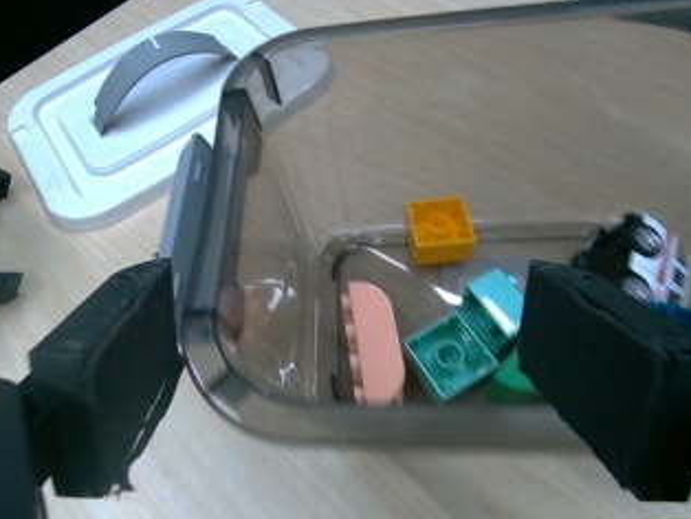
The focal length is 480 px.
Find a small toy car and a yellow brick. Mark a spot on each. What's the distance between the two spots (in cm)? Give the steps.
Small toy car: pixel (641, 258), depth ≈ 21.6 cm
Yellow brick: pixel (441, 229), depth ≈ 26.6 cm
Gap across the image ≈ 7.9 cm
Depth gap = 26.6 − 21.6 = 5.0 cm
Total distance = √(gap across the image² + depth gap²) = √(7.9² + 5.0²) = 9.3 cm
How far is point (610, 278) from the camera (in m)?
0.222
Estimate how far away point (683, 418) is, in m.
0.064
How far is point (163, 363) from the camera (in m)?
0.088
